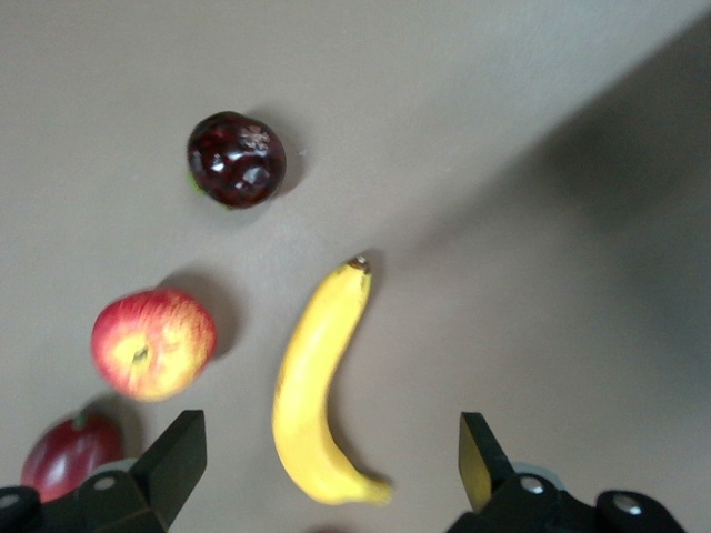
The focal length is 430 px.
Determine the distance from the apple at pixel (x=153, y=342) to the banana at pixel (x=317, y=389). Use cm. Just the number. 11.0
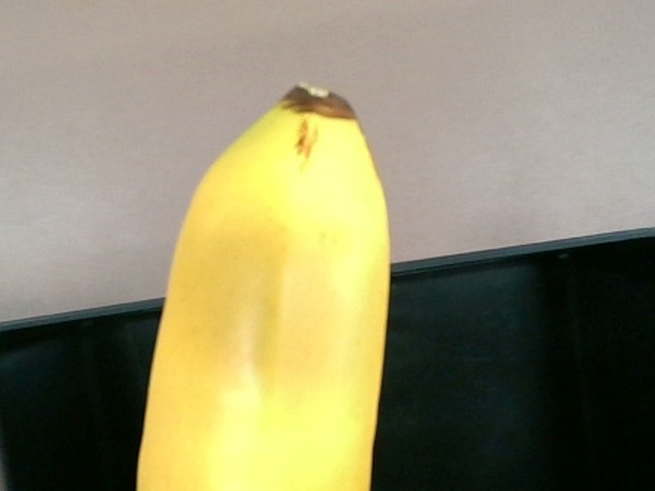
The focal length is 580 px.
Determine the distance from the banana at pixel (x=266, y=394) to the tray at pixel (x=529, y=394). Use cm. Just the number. 29.7
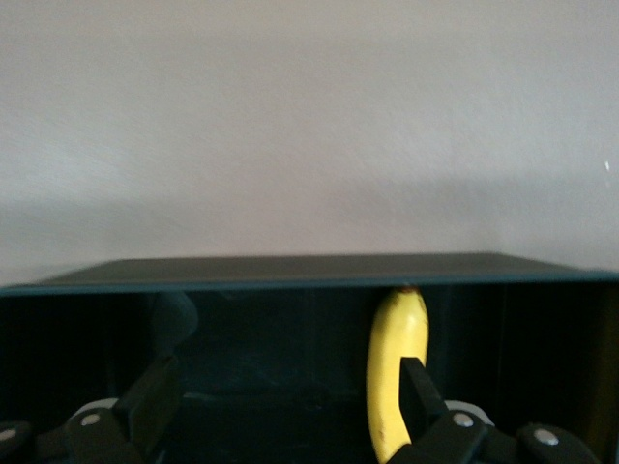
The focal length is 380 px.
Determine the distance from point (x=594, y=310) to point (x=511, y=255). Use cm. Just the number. 8.5
